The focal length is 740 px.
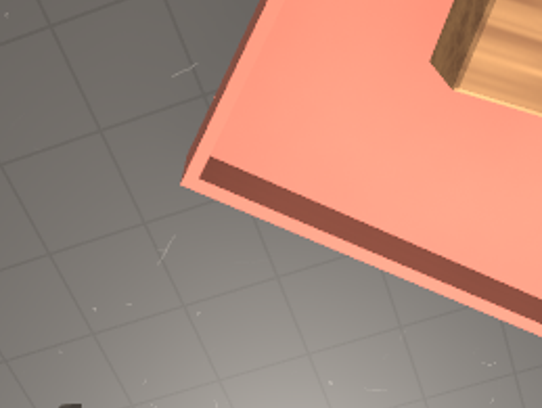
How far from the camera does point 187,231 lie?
0.932 feet

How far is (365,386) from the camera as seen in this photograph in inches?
12.55

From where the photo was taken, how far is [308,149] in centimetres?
26.7

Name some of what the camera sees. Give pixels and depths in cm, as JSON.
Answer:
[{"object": "block", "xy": [536, 38], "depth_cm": 21.5}]

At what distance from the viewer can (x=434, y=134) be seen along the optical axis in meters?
0.265

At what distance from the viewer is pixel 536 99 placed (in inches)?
8.78
